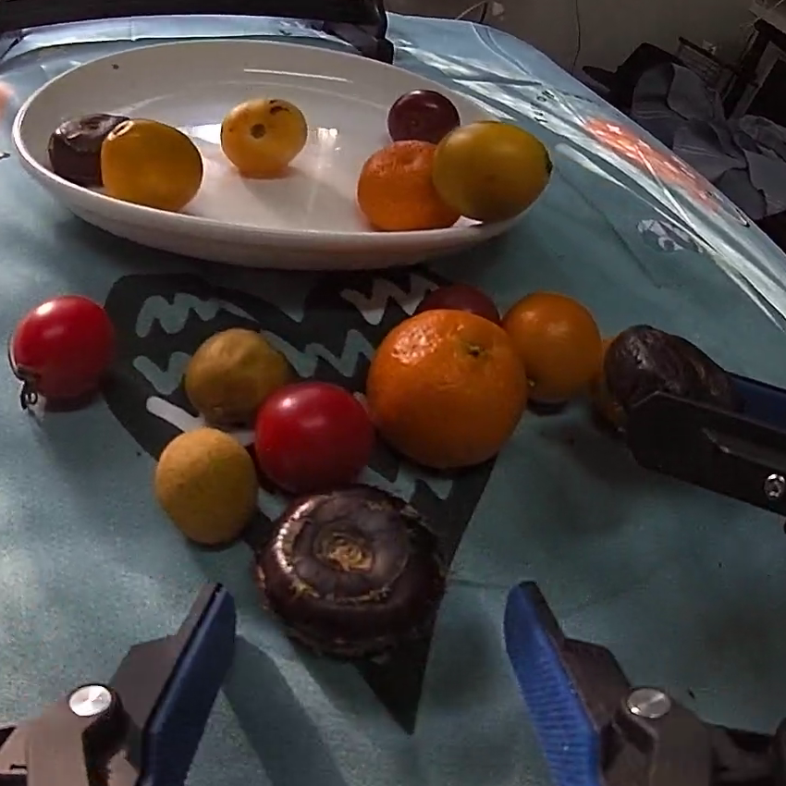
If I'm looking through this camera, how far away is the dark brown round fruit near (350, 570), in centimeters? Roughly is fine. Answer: 12 cm.
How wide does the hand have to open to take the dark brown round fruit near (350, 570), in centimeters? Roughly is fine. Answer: 4 cm.
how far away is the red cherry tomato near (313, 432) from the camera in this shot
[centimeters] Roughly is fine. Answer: 14 cm.
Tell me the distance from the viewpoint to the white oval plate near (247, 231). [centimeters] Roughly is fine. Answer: 16 cm.
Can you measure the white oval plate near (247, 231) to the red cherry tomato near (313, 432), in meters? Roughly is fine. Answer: 0.07 m.
